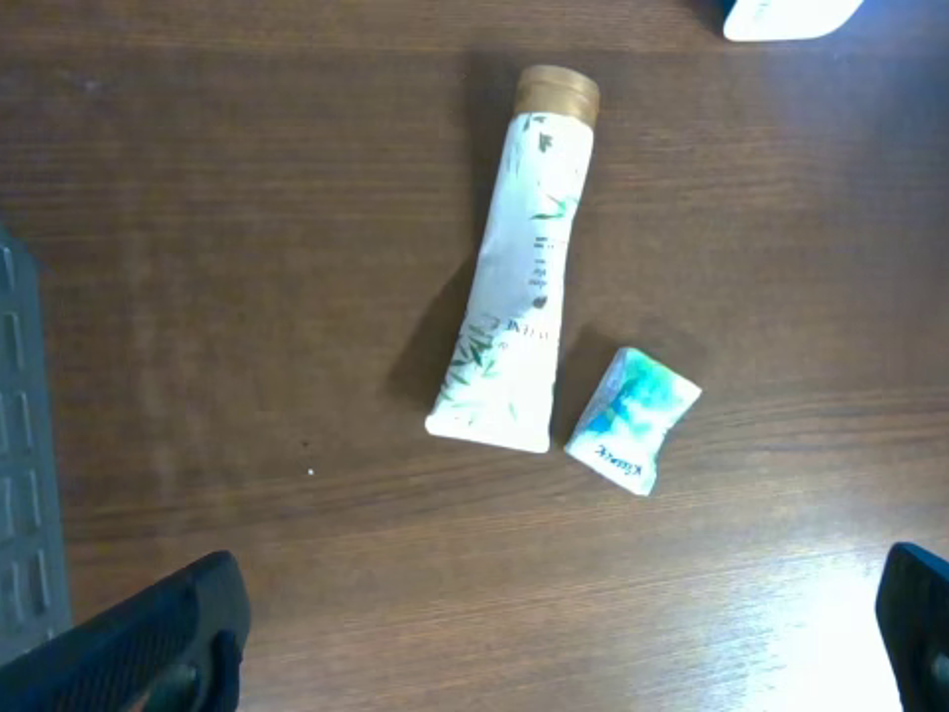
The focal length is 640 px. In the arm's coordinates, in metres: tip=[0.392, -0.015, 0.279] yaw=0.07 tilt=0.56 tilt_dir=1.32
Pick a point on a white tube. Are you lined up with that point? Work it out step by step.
White tube: at (493, 408)
Spot straight below the gripper: (468, 450)
Error right in the picture ≈ 0.012 m
Error up in the picture ≈ 0.025 m
Picture right, in the arm's axes = (cos(yaw), sin(yaw)) = (cos(0.07), sin(0.07)) = (0.998, 0.070)
Picture up, in the arm's axes = (-sin(yaw), cos(yaw)) = (-0.070, 0.998)
Move = error right × picture right + error up × picture up = 0.012 × (0.998, 0.070) + 0.025 × (-0.070, 0.998) = (0.010, 0.026) m
Goal = tip + move = (0.392, -0.015) + (0.010, 0.026) = (0.402, 0.011) m
Distance to move = √(0.010² + 0.026²) = 0.028 m
Lined up (within 0.02 m)? 0.028 ≥ 0.02, so no
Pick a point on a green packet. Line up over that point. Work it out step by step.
Green packet: at (641, 398)
Spot straight below the gripper: (468, 450)
Error right in the picture ≈ 0.094 m
Error up in the picture ≈ 0.031 m
Picture right, in the arm's axes = (cos(yaw), sin(yaw)) = (cos(0.07), sin(0.07)) = (0.998, 0.070)
Picture up, in the arm's axes = (-sin(yaw), cos(yaw)) = (-0.070, 0.998)
Move = error right × picture right + error up × picture up = 0.094 × (0.998, 0.070) + 0.031 × (-0.070, 0.998) = (0.092, 0.038) m
Goal = tip + move = (0.392, -0.015) + (0.092, 0.038) = (0.484, 0.023) m
Distance to move = √(0.092² + 0.038²) = 0.100 m
Already lined up (within 0.02 m)? 0.100 ≥ 0.02, so no
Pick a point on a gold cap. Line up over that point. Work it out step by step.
Gold cap: at (554, 89)
Spot straight below the gripper: (468, 450)
Error right in the picture ≈ 0.039 m
Error up in the picture ≈ 0.198 m
Picture right, in the arm's axes = (cos(yaw), sin(yaw)) = (cos(0.07), sin(0.07)) = (0.998, 0.070)
Picture up, in the arm's axes = (-sin(yaw), cos(yaw)) = (-0.070, 0.998)
Move = error right × picture right + error up × picture up = 0.039 × (0.998, 0.070) + 0.198 × (-0.070, 0.998) = (0.025, 0.200) m
Goal = tip + move = (0.392, -0.015) + (0.025, 0.200) = (0.417, 0.185) m
Distance to move = √(0.025² + 0.200²) = 0.202 m
Already lined up (within 0.02 m)? 0.202 ≥ 0.02, so no
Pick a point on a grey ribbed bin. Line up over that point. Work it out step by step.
Grey ribbed bin: at (0, 590)
Spot straight below the gripper: (468, 450)
Error right in the picture ≈ -0.190 m
Error up in the picture ≈ -0.050 m
Picture right, in the arm's axes = (cos(yaw), sin(yaw)) = (cos(0.07), sin(0.07)) = (0.998, 0.070)
Picture up, in the arm's axes = (-sin(yaw), cos(yaw)) = (-0.070, 0.998)
Move = error right × picture right + error up × picture up = -0.190 × (0.998, 0.070) + (-0.050) × (-0.070, 0.998) = (-0.186, -0.063) m
Goal = tip + move = (0.392, -0.015) + (-0.186, -0.063) = (0.206, -0.078) m
Distance to move = √((-0.186)² + (-0.063)²) = 0.196 m
Already lined up (within 0.02 m)? 0.196 ≥ 0.02, so no
